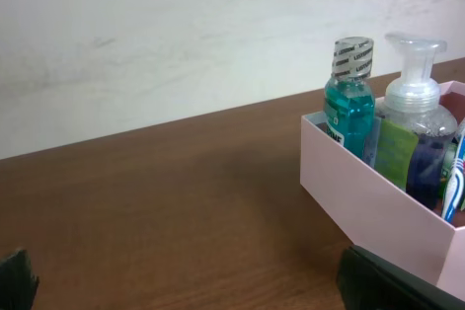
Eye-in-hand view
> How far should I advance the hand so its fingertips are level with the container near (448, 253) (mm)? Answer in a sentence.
The gripper's remaining advance to be level with the container near (448, 253) is 79 millimeters.
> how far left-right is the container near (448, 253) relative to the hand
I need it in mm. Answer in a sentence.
The sideways correction needed to align the end effector with the container near (448, 253) is 162 millimeters to the right.
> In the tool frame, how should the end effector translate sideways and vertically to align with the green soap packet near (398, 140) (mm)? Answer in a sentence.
Aligning the claw with the green soap packet near (398, 140) in gripper coordinates takes 199 millimeters to the right and 52 millimeters down.
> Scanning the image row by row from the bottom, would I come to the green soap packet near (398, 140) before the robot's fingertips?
No.
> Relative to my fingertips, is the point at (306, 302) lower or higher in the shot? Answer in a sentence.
In the shot, the point at (306, 302) appears lower than the fingertips.
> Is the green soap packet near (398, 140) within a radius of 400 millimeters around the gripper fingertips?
Yes
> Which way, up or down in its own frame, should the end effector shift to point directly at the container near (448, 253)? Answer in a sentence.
To aim directly at the container near (448, 253), the end effector must shift, in its own frame, down.
